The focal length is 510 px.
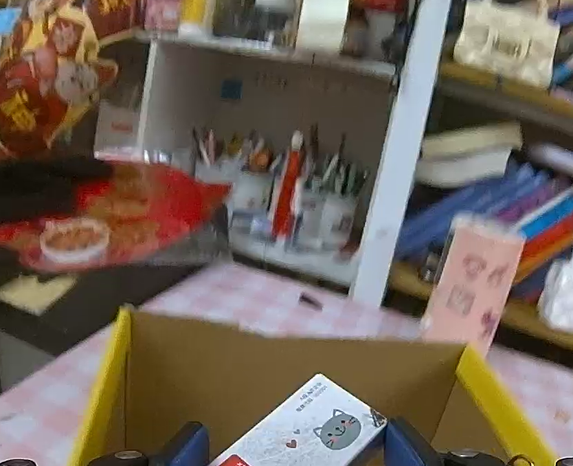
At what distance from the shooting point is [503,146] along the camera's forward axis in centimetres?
62.7

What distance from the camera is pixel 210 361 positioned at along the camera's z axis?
0.317 m

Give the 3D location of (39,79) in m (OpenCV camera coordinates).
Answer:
(-0.380, -0.249, 0.709)

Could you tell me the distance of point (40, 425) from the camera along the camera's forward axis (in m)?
0.338

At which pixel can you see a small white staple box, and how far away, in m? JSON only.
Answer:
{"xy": [295, 465], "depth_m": 0.124}

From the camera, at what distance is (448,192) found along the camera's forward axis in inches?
27.31

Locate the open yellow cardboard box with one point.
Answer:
[298, 369]

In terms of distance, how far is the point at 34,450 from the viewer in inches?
12.28

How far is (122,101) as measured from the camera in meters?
0.853

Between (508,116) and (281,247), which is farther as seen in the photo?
(281,247)

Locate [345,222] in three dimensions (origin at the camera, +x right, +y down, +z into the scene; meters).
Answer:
(0.096, -0.018, 0.835)

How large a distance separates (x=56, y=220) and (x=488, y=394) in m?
0.546

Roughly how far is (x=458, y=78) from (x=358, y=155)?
0.326 meters

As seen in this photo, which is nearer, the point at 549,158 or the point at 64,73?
the point at 549,158

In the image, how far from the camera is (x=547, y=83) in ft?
1.822

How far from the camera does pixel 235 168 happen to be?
867 mm

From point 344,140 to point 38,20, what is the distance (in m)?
0.564

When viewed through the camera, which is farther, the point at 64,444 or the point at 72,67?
the point at 72,67

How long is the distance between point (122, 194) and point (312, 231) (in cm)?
30.5
